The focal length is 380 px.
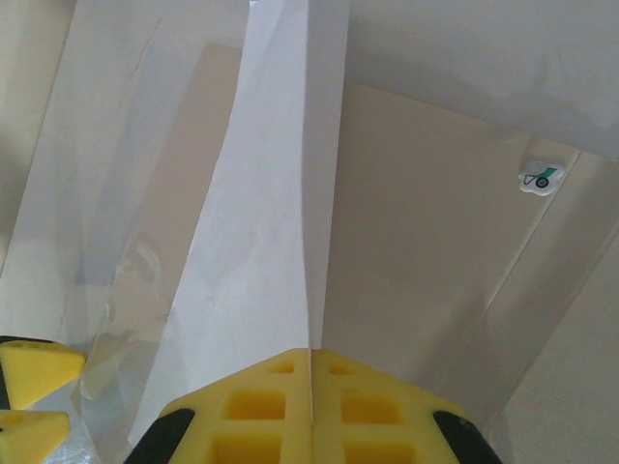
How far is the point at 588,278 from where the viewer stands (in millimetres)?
116

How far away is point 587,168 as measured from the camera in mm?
120

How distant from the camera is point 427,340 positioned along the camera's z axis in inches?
5.69

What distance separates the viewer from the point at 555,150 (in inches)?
4.94

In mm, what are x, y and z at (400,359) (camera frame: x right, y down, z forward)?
(37, 50, 150)

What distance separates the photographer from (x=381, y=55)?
171mm

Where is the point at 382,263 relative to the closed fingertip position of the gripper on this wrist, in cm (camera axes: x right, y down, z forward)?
(3.0, -2.0, 6.6)

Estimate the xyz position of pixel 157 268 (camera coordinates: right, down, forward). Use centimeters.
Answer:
(-10.5, 2.5, 26.5)

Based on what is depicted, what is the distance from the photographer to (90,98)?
0.375 metres

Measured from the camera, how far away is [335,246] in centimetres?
17.5

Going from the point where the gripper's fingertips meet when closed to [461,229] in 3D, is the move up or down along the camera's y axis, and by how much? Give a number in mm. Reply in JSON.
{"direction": "up", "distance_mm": 35}

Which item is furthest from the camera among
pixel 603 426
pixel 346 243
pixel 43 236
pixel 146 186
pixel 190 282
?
pixel 43 236

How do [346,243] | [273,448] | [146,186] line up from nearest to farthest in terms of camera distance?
1. [273,448]
2. [346,243]
3. [146,186]

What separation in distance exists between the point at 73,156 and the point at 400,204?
36.8cm

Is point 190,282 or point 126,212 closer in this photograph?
point 190,282

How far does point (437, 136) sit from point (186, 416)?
0.133 metres

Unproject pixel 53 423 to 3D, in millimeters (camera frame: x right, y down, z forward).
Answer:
(-152, 115, 225)

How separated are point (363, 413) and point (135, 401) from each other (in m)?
0.246

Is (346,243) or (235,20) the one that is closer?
(346,243)

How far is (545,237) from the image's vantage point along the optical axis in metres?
0.125

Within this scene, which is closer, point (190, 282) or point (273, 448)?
point (273, 448)

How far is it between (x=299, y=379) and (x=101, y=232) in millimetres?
308

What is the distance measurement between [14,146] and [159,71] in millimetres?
350

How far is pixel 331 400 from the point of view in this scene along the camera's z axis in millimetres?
67

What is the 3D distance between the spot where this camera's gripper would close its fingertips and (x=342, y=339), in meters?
0.076

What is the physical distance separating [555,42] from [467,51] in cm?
3.0

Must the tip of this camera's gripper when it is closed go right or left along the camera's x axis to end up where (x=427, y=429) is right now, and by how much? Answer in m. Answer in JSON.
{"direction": "right", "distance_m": 0.017}
